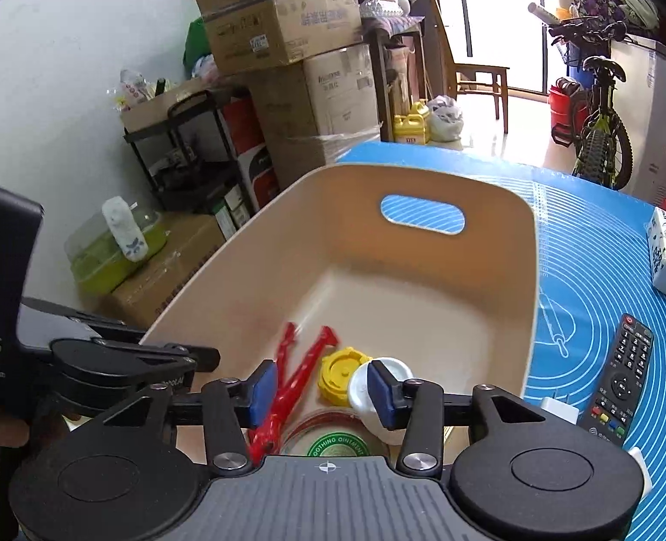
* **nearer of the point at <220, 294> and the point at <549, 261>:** the point at <220, 294>
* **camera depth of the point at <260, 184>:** 1169 millimeters
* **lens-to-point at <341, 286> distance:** 339 millimeters
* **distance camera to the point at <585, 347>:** 231 millimeters
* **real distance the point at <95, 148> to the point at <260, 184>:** 661 millimeters
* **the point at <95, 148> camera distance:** 864 millimeters
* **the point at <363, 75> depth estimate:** 1010 millimeters
